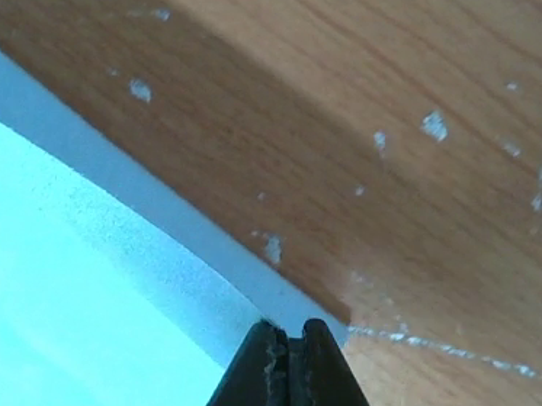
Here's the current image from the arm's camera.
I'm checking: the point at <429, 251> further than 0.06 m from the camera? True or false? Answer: True
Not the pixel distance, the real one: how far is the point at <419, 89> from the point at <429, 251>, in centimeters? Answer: Just about 3.7 cm.
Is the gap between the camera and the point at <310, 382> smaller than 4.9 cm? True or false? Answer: False
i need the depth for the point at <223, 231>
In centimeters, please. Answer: Maybe 13.5 cm.
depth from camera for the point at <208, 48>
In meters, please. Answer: 0.127 m, roughly.
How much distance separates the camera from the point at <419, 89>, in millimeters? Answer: The camera is 123 mm from the point at <419, 89>.
